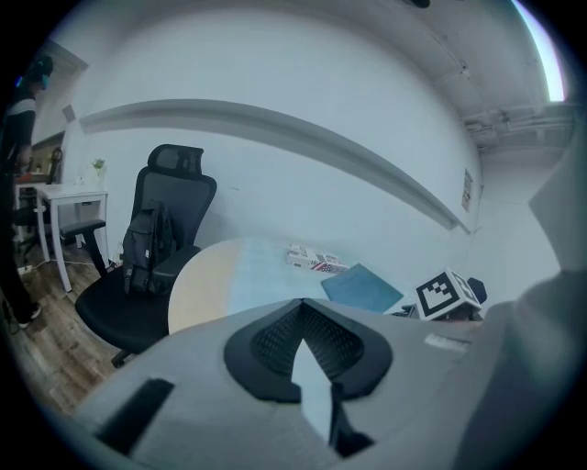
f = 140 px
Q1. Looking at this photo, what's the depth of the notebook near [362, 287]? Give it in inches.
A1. 14.3

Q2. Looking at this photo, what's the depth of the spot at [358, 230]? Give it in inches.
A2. 41.6

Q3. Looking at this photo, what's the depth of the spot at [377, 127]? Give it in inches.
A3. 29.5

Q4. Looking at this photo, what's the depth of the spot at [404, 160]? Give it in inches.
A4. 32.9

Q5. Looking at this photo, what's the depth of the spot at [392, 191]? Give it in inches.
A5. 41.1

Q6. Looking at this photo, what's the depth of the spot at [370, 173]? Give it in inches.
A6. 38.4

